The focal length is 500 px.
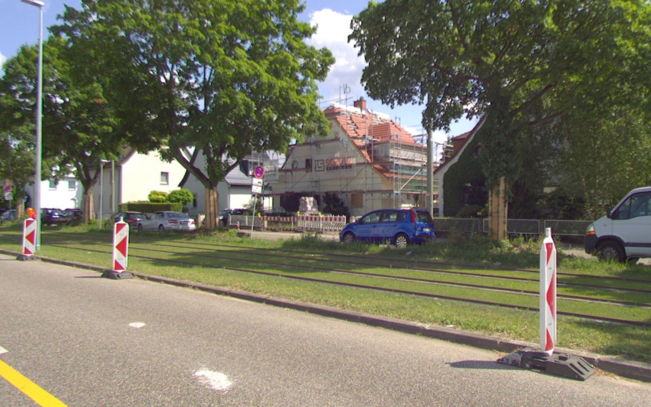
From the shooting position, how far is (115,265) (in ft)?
44.8

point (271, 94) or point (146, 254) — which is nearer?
point (146, 254)

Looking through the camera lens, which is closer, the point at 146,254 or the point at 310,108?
the point at 146,254

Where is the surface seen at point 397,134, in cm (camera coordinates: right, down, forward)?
(591, -540, 4031)

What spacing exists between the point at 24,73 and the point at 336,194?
22943mm

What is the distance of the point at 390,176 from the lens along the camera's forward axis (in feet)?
121

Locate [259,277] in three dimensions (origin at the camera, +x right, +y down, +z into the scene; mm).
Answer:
(-1455, 1618, 11487)

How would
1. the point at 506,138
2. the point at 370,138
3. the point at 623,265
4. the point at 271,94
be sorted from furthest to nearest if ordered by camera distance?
the point at 370,138 → the point at 271,94 → the point at 506,138 → the point at 623,265

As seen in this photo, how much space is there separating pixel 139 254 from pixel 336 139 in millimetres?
23817

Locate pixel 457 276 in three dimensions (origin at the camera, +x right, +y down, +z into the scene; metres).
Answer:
(3.01, 1.62, 11.33)

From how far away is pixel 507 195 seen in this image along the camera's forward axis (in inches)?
619

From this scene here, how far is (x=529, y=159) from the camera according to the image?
2280cm

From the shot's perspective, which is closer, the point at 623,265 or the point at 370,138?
the point at 623,265

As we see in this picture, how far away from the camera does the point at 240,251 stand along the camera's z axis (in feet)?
64.3

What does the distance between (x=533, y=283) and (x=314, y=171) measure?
101 feet

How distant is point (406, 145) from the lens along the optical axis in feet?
129

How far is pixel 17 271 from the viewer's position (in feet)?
43.9

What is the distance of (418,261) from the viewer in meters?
14.7

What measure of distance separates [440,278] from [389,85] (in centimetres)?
754

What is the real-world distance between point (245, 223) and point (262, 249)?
1895cm

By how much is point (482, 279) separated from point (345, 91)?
29597 millimetres

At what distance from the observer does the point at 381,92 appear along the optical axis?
17.1 metres

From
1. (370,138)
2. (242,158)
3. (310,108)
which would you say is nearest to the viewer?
(310,108)
